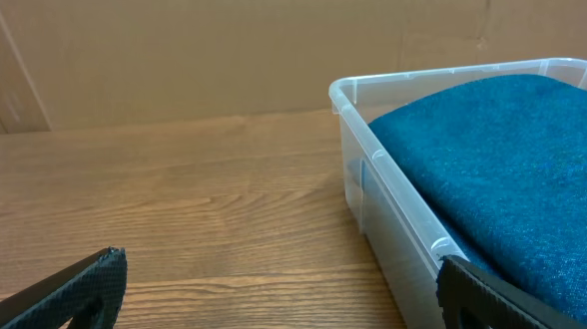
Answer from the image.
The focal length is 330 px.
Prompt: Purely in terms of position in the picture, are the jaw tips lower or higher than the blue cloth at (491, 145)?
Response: lower

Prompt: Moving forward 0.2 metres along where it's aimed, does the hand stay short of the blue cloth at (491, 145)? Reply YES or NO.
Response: NO

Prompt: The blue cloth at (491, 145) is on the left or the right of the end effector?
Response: right

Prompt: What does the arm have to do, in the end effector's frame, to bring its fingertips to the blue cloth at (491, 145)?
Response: 0.150 metres to the right, 0.024 metres down and 0.138 metres forward

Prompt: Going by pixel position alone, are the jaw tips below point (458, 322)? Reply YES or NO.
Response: NO

